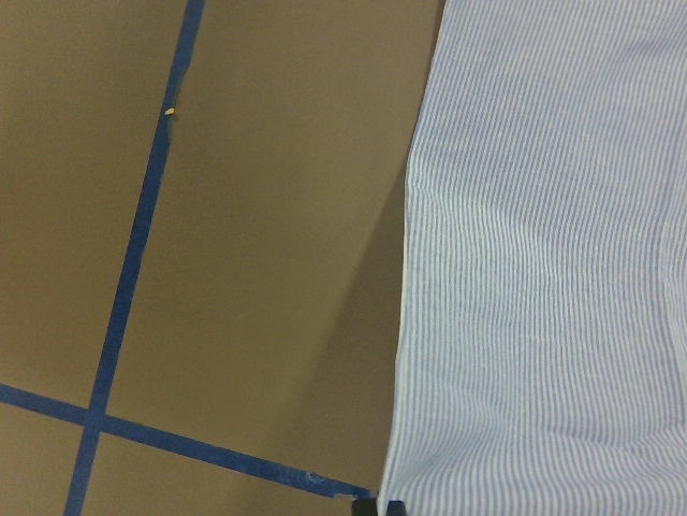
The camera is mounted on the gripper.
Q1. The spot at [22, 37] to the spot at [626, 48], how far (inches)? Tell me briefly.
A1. Measured in 3D, the distance from the spot at [22, 37] to the spot at [626, 48] is 12.8 in.

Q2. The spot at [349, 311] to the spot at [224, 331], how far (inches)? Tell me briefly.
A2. Measured in 3D, the distance from the spot at [349, 311] to the spot at [224, 331] is 2.7 in.

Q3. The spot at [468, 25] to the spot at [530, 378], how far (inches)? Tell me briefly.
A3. Measured in 3D, the distance from the spot at [468, 25] to the spot at [530, 378] is 7.1 in.

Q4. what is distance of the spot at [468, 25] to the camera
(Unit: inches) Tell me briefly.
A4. The spot at [468, 25] is at a depth of 10.1 in.

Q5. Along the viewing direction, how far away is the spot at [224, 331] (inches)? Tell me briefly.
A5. Relative to the camera, the spot at [224, 331] sits at a depth of 10.5 in.

